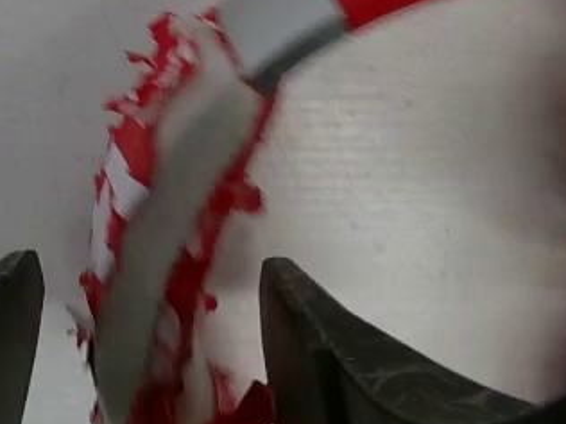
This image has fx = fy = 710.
> Quick check: how far is the headband seen at 169,204 from the point at 321,74? (Unit: centimetres)
5.9
> Give the 3D distance separating the point at 25,68 and the point at 296,81. (Unit: centimetres)
5.8
> The headband seen at 169,204 — depth? (Unit: centimetres)
10.7
> Depth estimate for the point at 428,38, please. (Unit: centimetres)
15.3
> Estimate how far from the lens the point at 25,68 is. (Unit: centimetres)
14.1
